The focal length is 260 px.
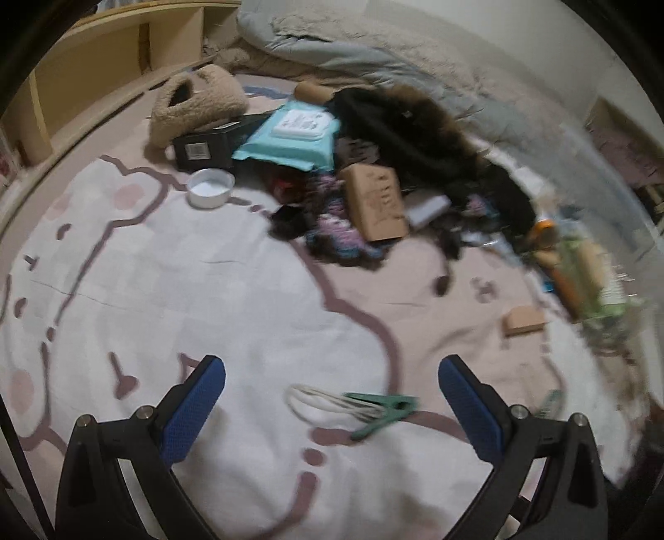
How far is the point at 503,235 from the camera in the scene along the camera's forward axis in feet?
0.93

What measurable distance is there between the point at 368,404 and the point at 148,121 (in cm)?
50.2

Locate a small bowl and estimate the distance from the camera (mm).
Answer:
(210,188), 243 mm

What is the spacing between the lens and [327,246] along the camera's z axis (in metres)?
0.21

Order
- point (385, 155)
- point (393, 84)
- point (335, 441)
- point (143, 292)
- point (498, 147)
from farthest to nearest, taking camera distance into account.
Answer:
point (498, 147)
point (393, 84)
point (385, 155)
point (143, 292)
point (335, 441)

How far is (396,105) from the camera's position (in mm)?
236

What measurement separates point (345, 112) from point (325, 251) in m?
0.19

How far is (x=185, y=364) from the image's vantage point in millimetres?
143

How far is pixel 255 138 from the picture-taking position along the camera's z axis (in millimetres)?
240

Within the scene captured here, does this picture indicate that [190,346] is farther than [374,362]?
No

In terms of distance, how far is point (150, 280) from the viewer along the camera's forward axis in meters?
0.17

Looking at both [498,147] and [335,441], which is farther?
[498,147]

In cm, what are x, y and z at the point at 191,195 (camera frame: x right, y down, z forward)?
(-14.1, -9.2, 22.1)

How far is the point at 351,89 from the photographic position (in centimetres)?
26.8

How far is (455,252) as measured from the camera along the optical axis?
24.6 centimetres

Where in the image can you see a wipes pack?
(290,133)

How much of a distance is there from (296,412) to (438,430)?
10.1 cm

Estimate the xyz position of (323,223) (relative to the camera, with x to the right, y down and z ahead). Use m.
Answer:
(-0.005, -0.054, 0.222)

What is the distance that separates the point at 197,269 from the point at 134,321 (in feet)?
0.22
